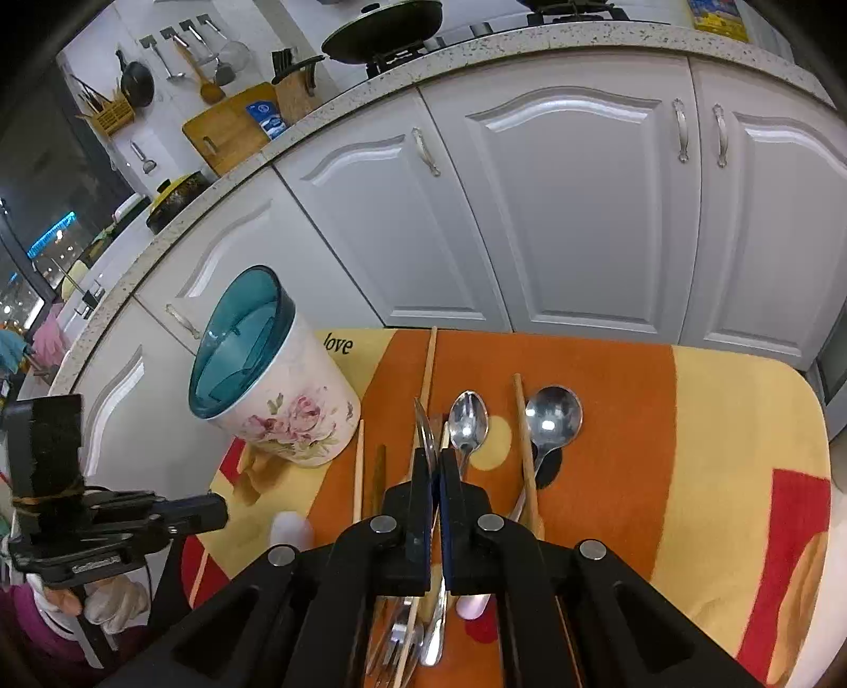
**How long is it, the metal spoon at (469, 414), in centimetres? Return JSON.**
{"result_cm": 5.1}

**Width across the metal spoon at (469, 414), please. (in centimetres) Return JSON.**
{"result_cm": 2.6}

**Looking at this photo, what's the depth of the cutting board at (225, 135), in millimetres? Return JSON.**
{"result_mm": 673}

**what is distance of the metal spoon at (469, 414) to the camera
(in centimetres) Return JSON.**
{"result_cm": 22.7}

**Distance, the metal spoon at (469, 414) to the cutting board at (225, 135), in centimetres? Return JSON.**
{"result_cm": 112.8}

